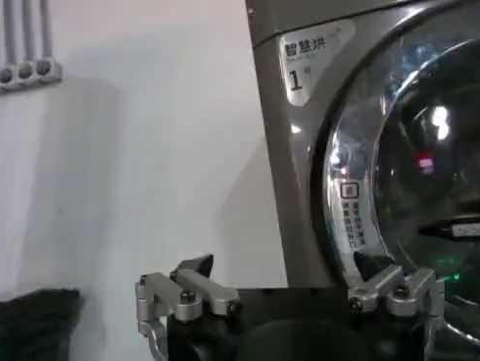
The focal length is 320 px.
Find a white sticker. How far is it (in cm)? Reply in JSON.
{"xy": [312, 45], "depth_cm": 51.7}
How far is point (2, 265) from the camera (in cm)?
138.1
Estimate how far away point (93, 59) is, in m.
1.435
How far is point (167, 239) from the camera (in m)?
1.303
